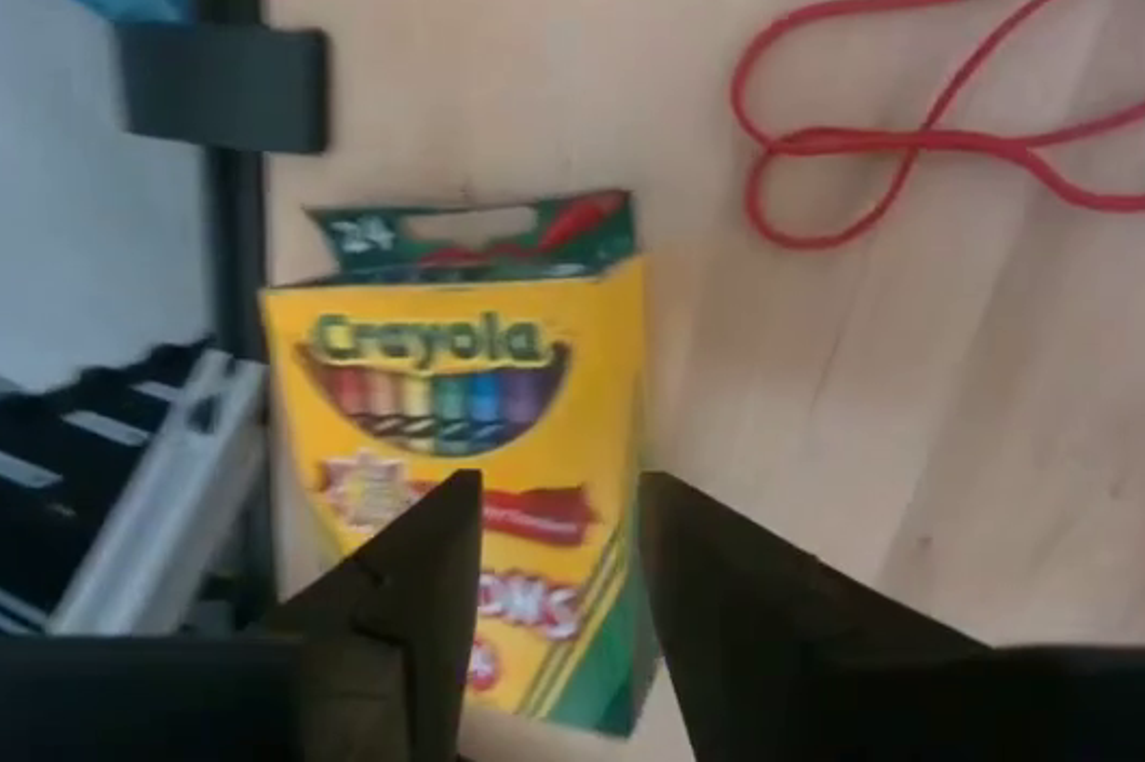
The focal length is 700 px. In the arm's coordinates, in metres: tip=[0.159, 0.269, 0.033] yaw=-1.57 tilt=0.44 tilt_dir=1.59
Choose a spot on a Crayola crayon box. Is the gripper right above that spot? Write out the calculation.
Crayola crayon box: pixel (545, 456)
Where the gripper would land: (616, 438)
Gap right in the image: about -0.013 m
Gap up in the image: about -0.005 m
Image right, in the arm's axes = (cos(yaw), sin(yaw)) = (cos(-1.57), sin(-1.57)) = (0.001, -1.000)
Image up, in the arm's axes = (-sin(yaw), cos(yaw)) = (1.000, 0.001)
Move = gap right * image right + gap up * image up = -0.013 * (0.001, -1.000) + (-0.005) * (1.000, 0.001) = (-0.005, 0.013) m
Target = tip + move = (0.159, 0.269) + (-0.005, 0.013) = (0.154, 0.282) m
Length of the move = sqrt((-0.005)^2 + 0.013^2) = 0.014 m
Lined up (within 0.02 m)? 0.014 < 0.02, so yes
